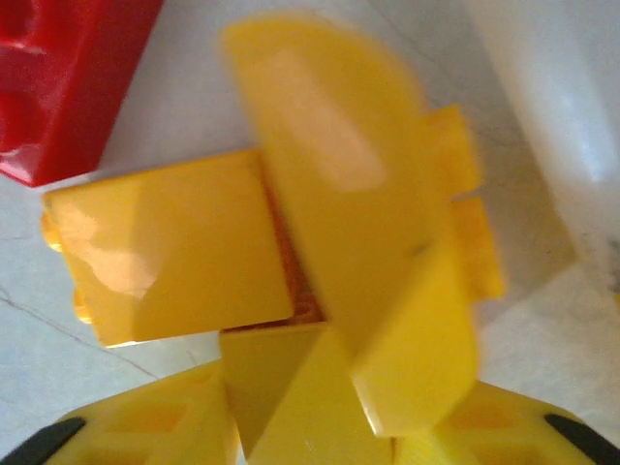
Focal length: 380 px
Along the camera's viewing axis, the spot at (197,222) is 64 mm out.
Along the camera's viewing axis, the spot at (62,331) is 89 mm out.
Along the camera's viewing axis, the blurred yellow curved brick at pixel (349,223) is 58 mm out.
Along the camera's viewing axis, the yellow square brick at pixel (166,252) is 66 mm out.
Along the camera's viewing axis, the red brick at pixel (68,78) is 55 mm out.
